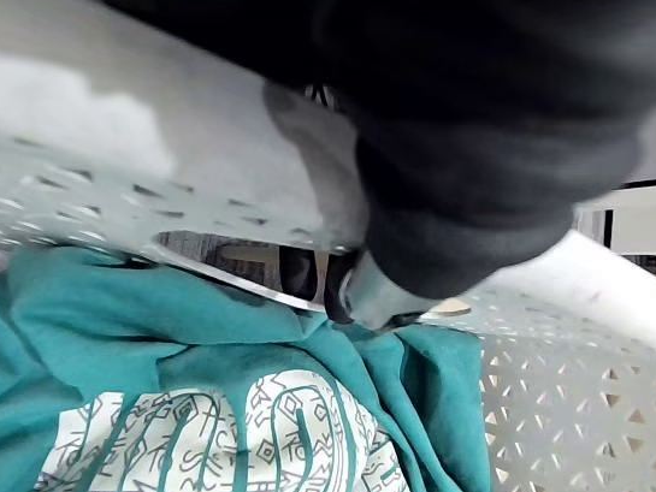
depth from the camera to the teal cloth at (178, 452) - 115 mm
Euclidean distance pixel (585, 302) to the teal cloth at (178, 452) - 127 mm
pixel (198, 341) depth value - 132 mm
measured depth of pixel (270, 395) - 129 mm
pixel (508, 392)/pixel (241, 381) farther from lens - pixel (508, 392)
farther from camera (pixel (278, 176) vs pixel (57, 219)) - pixel (57, 219)
